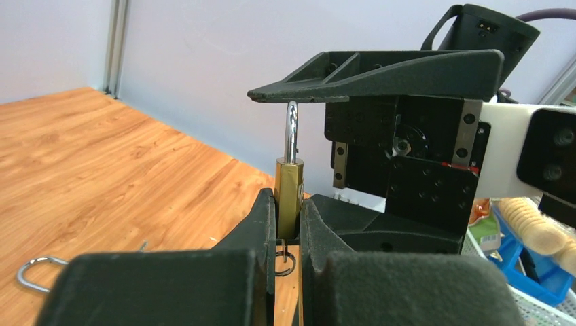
Question: Depth of point (506, 192) from the viewer in m?
Answer: Approximately 0.17 m.

Question: From the camera, how far is point (37, 153) in m?
Answer: Approximately 0.53 m.

Question: What's the range from the camera to point (416, 234) in m?
Answer: Approximately 0.17 m.

Question: How far does point (416, 234) sit from point (506, 192) in m?
Answer: Approximately 0.06 m.

Question: Of point (312, 183) and point (394, 200), which sits deeper in the scene?
Answer: Point (312, 183).

